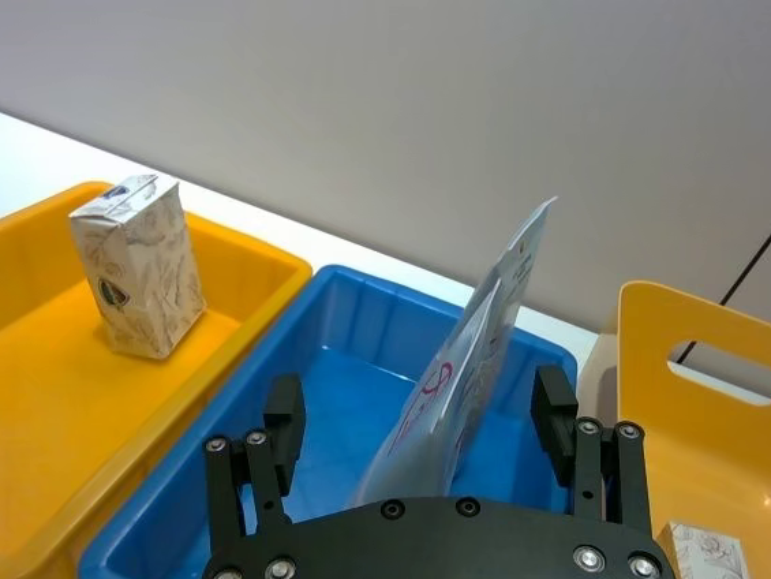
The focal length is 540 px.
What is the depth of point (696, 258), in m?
0.459
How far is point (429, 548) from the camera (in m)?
0.110
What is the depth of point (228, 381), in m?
0.262
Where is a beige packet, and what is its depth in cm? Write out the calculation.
Location: (137, 266)
Edge pixels: (119, 183), (159, 360)
Size in pixels = √((159 − 119)² + (360 − 183)²) = 181 px
True size ≈ 10.9 cm
Distance = focal length × true size / size in pixels = 540 × 10.9 / 181 = 32.5 cm
